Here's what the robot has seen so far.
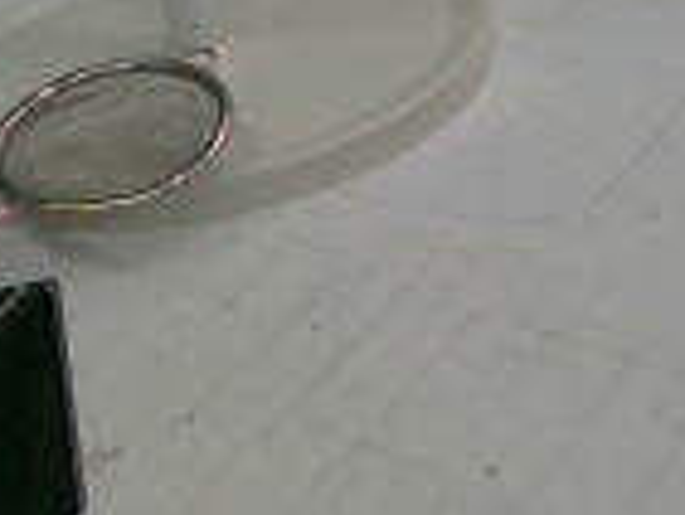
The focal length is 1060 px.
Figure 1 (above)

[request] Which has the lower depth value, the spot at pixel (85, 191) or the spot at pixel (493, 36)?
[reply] That's the spot at pixel (85, 191).
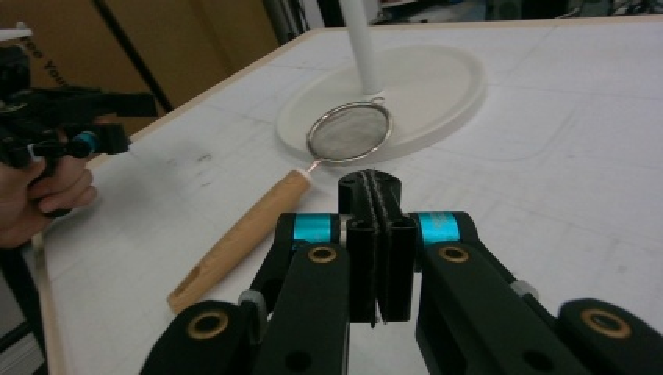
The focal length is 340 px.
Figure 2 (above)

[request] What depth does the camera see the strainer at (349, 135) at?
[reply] Maybe 291 millimetres.
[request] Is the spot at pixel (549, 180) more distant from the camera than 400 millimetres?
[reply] no
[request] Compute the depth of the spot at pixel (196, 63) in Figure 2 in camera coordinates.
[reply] About 1847 millimetres.
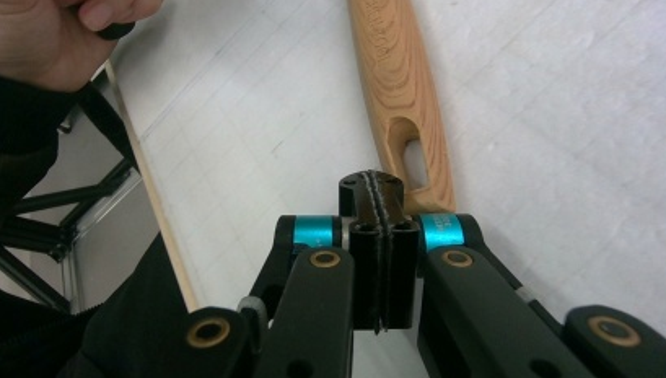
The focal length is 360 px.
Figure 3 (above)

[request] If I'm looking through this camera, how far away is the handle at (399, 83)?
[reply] Close to 116 millimetres.
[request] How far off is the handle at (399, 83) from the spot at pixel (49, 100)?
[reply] approx 217 millimetres
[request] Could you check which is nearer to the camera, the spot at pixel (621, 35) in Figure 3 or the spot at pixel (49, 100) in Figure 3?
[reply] The spot at pixel (621, 35) in Figure 3 is the nearer one.
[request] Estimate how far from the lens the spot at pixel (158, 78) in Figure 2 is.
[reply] Maybe 1737 millimetres.
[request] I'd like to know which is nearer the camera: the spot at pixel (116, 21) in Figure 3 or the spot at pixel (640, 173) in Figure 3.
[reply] The nearer one is the spot at pixel (640, 173) in Figure 3.
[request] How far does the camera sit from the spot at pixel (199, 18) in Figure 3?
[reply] I'd say 216 millimetres.
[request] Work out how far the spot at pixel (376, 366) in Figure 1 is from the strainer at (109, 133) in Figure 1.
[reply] Somewhere around 140 millimetres.
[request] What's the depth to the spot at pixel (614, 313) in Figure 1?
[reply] Roughly 241 millimetres.
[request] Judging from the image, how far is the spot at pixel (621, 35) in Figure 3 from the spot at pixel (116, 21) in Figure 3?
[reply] Best guess: 232 millimetres.
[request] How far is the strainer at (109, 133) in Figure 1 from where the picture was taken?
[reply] Depth: 336 millimetres.
